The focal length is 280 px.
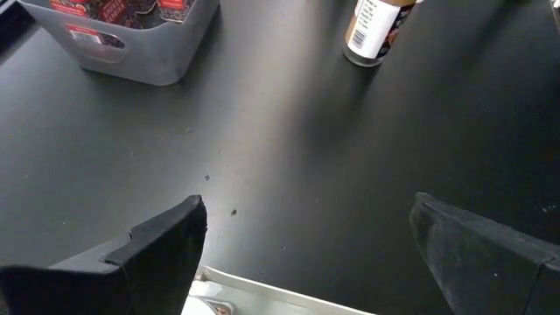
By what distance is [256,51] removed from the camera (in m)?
0.369

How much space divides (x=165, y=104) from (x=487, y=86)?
421 mm

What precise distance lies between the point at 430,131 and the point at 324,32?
19.8 cm

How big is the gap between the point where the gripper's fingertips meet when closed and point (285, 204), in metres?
0.172

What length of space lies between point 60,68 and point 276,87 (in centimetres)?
25.1

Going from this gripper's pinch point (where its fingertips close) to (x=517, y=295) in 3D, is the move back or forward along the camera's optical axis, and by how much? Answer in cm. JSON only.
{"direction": "back", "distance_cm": 4.7}

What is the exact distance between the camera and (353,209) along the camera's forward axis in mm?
284

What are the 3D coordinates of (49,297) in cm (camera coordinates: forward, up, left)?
(4.2, -2.1, 3.5)

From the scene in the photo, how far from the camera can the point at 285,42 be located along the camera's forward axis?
1.253ft

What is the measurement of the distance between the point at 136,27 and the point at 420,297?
425 millimetres

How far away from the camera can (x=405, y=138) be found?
0.331m

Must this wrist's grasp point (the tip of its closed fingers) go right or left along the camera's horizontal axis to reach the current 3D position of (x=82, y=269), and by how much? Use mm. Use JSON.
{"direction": "left", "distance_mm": 49}

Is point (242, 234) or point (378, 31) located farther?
point (378, 31)

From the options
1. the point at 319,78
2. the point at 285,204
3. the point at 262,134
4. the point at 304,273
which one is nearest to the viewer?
the point at 304,273

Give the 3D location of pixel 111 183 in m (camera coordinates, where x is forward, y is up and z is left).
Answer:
(0.270, -0.022, 0.164)

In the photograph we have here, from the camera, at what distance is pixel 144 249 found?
2.57 inches

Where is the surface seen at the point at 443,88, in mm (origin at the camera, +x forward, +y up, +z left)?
(374, 95, -214)

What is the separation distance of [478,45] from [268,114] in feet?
1.146

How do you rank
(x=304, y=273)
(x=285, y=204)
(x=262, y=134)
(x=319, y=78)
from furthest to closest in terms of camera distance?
(x=319, y=78)
(x=262, y=134)
(x=285, y=204)
(x=304, y=273)

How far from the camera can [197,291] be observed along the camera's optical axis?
0.229 metres

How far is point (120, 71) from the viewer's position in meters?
0.312

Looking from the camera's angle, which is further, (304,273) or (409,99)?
(409,99)

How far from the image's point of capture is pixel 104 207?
25.9cm

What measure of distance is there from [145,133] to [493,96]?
440 millimetres

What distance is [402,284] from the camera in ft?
0.841

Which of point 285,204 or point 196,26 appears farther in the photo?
point 196,26

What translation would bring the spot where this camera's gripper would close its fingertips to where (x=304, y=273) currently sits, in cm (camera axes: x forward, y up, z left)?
(14.3, -8.2, -1.0)
